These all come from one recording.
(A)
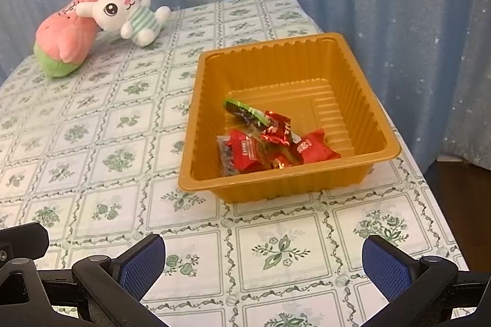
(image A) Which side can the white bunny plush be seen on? left
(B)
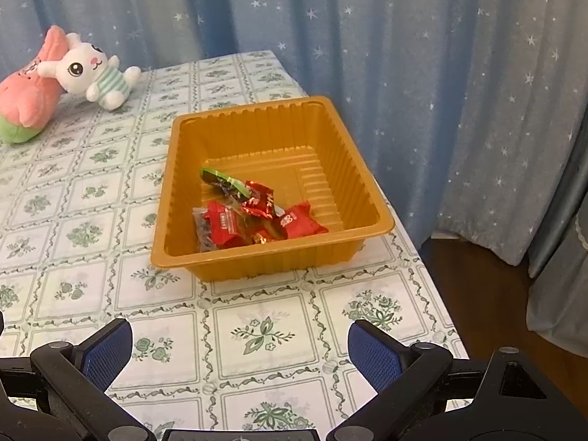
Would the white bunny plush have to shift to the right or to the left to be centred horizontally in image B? right
